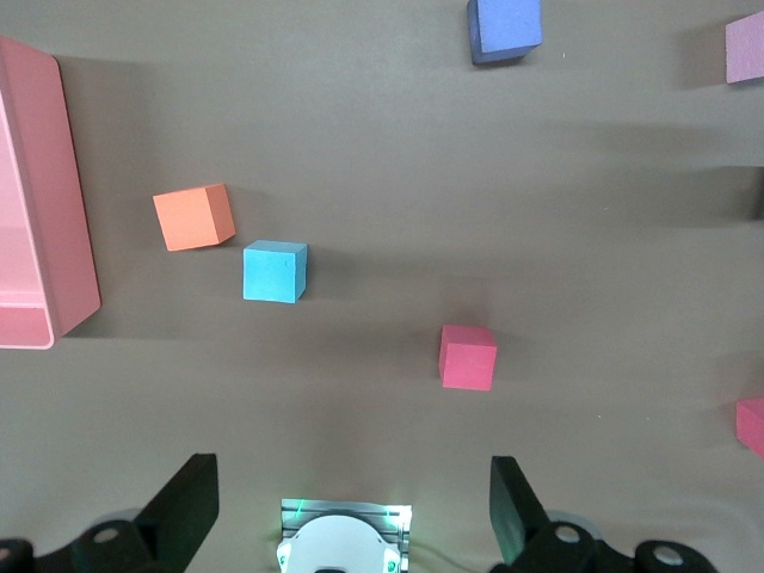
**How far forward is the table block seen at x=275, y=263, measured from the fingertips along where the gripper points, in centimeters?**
35.8cm.

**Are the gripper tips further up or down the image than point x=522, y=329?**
Down.

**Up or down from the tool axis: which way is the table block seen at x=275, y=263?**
Up.

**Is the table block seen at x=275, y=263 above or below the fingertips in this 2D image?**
Above.

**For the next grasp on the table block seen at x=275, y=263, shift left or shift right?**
Left.

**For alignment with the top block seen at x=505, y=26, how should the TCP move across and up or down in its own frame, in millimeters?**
Right 125mm and up 292mm.

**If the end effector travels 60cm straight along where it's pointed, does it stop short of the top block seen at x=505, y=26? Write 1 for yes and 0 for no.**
0

